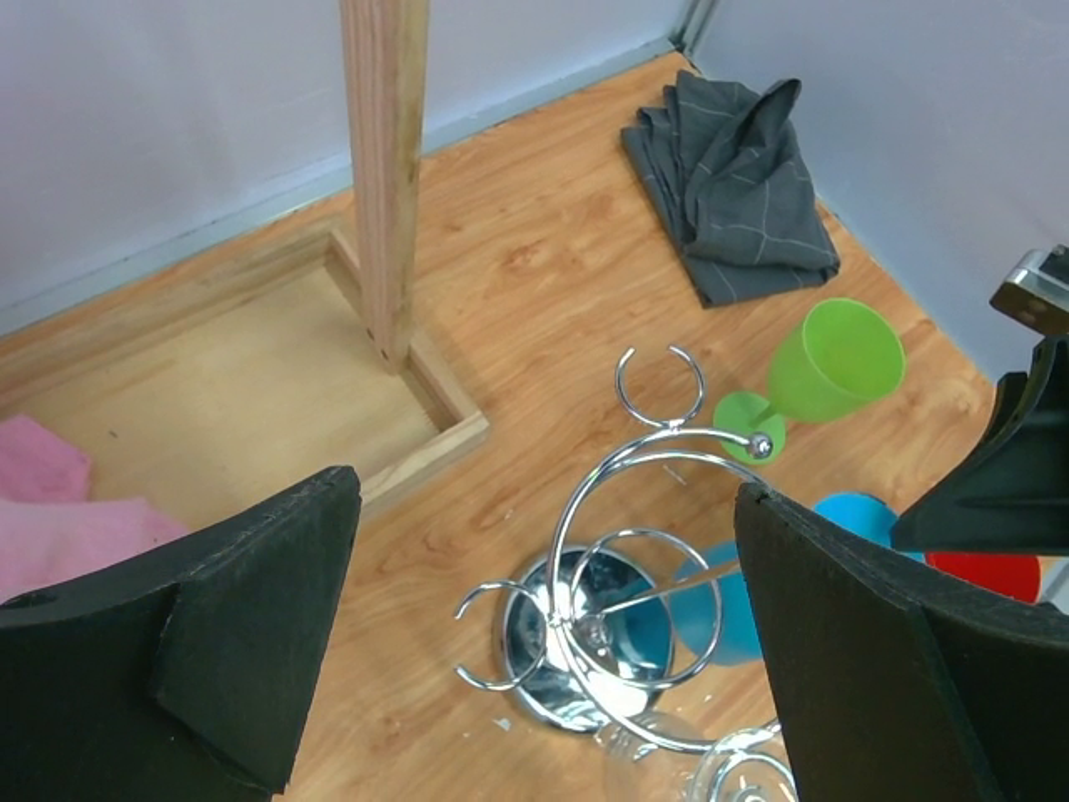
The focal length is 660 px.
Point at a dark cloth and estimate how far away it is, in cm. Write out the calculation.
Location: (719, 162)
Endpoints: (651, 201), (804, 166)
Apparent size = √((804 - 651)² + (201 - 166)²) = 157 px
True size ≈ 17.8 cm
Distance from the camera = focal length · true size / apparent size = 660 · 17.8 / 157 = 74.8 cm
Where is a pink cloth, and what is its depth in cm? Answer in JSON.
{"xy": [60, 535], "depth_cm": 28.5}
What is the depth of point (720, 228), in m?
0.657
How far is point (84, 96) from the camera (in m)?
0.445
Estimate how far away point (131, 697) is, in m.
0.071
